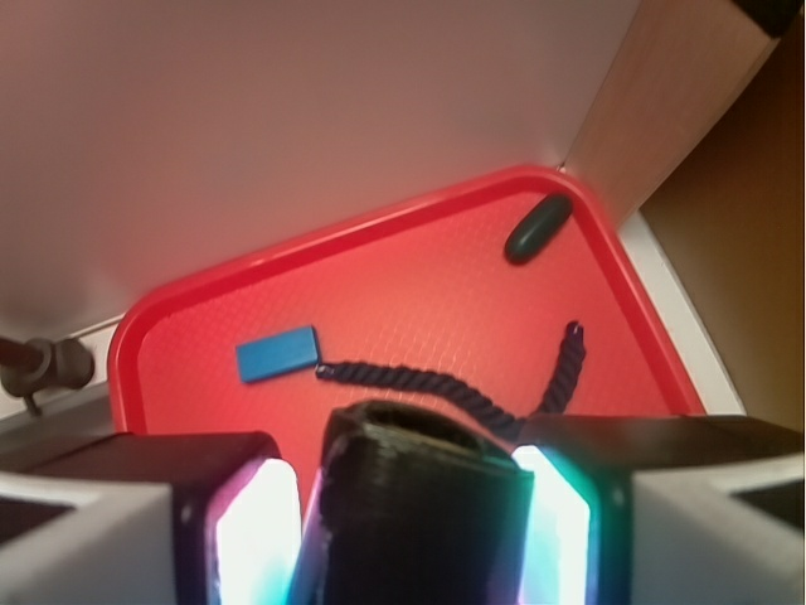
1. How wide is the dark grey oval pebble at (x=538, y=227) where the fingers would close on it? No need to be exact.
3 cm.
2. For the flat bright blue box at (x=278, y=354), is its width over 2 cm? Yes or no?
Yes.
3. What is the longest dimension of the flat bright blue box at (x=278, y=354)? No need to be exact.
6 cm.
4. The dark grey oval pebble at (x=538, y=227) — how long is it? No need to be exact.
7 cm.
